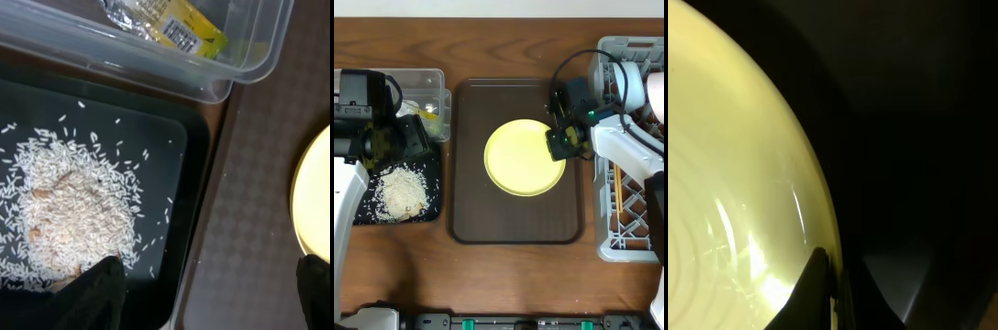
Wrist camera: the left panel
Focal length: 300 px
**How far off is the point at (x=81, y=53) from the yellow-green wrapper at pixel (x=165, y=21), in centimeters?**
7.0 centimeters.

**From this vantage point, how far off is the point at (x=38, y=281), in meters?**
0.267 meters.

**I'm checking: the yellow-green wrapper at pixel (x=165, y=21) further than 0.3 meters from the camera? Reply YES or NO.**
NO.

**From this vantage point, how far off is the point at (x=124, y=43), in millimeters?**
169 millimeters.

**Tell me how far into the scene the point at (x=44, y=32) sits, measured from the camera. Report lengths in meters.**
0.239 meters.

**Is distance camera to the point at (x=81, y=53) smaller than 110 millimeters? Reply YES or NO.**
NO.

